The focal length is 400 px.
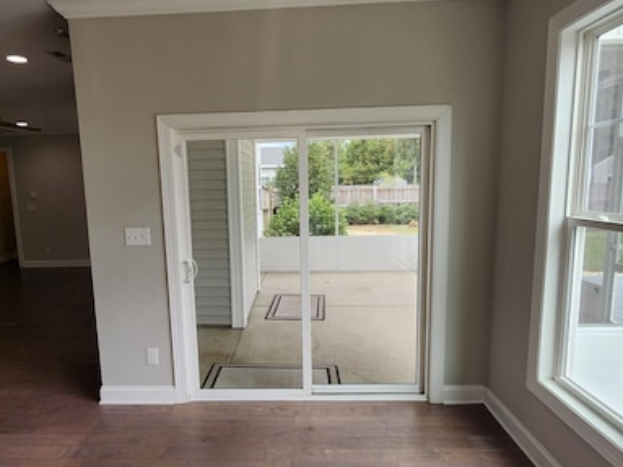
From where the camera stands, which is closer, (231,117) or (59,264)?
(231,117)

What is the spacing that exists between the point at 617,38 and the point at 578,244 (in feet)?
3.09

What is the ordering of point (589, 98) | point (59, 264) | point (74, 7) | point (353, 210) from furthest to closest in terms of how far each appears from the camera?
1. point (59, 264)
2. point (353, 210)
3. point (74, 7)
4. point (589, 98)

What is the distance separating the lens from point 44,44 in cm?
313

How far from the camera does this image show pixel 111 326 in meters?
2.71

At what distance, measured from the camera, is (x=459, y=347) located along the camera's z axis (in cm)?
282

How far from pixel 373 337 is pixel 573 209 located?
7.62ft

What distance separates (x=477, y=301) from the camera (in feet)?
9.11

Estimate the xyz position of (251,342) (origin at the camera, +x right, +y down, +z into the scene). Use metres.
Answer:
(-0.61, 1.08, 3.84)

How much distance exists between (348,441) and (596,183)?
6.28 ft

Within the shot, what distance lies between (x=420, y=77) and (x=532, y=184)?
0.95 metres

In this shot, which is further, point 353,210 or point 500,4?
point 353,210

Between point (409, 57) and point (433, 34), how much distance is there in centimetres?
20

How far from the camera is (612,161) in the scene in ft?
6.19

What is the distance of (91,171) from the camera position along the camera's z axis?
259 cm

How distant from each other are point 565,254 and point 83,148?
9.66 feet

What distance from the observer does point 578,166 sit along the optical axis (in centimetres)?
207

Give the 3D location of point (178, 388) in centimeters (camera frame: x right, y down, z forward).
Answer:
(-98, 113, 278)

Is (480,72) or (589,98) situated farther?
(480,72)

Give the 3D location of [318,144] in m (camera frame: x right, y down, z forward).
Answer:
(0.03, -0.64, 2.90)

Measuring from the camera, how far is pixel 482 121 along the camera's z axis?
263cm

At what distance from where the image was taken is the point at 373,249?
12.3ft

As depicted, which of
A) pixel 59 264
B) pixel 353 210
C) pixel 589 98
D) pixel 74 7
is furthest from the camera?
pixel 59 264
